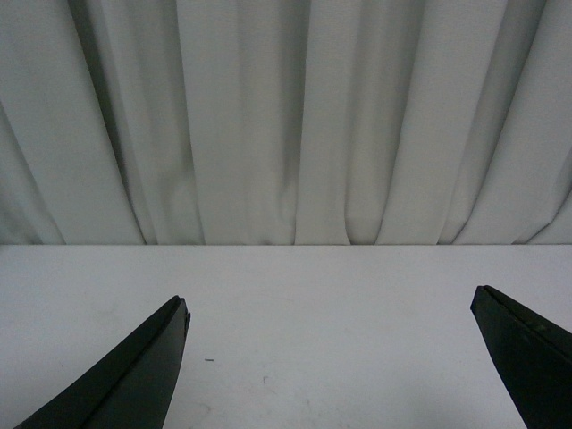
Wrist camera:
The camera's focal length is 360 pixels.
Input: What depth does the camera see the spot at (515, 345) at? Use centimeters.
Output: 8.3 cm
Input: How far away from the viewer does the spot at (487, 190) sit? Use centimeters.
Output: 47.6 cm
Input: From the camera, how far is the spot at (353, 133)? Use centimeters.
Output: 43.4 cm
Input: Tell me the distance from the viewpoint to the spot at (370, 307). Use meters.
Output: 0.440 m
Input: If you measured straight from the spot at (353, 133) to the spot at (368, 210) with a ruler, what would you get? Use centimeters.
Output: 12.2 cm
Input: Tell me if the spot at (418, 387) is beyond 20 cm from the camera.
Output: yes
